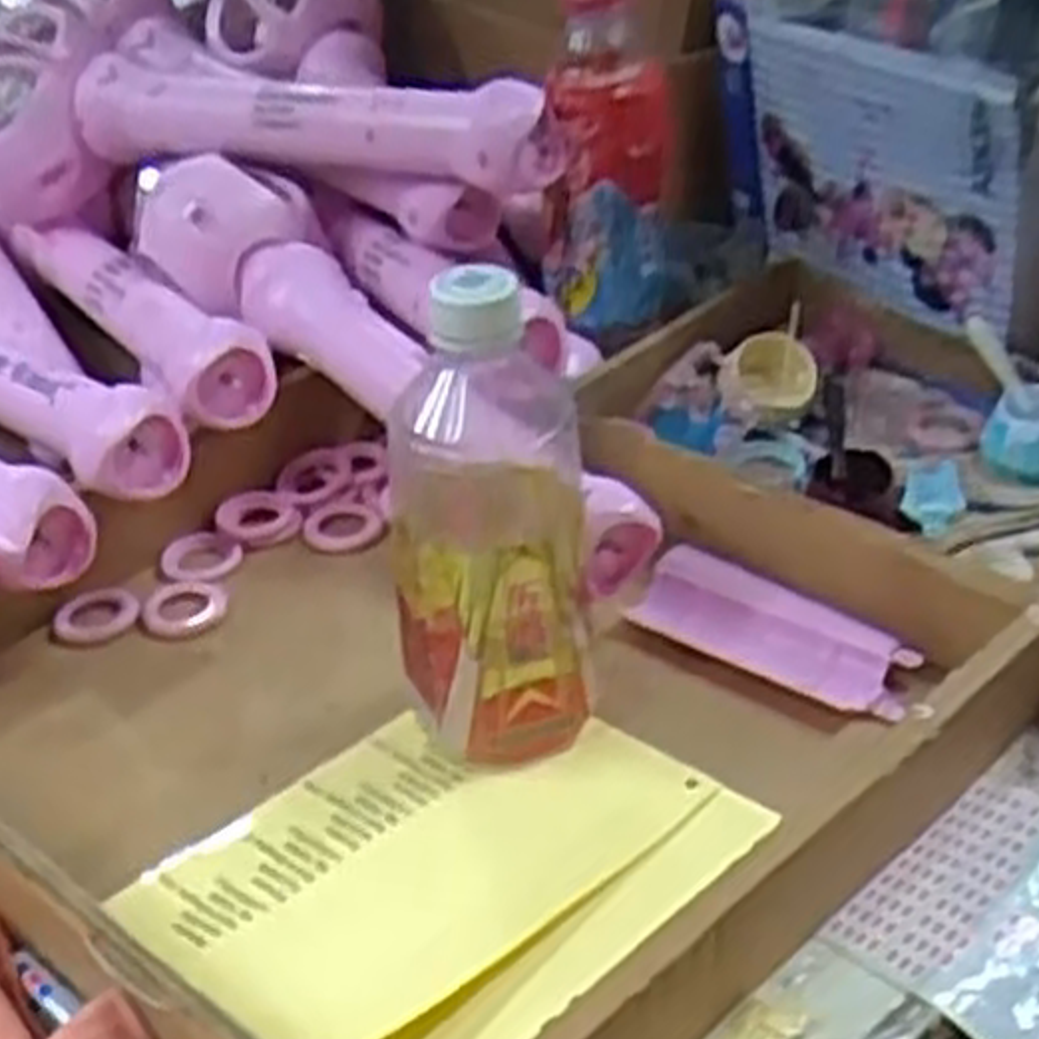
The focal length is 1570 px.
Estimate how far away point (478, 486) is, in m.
0.544
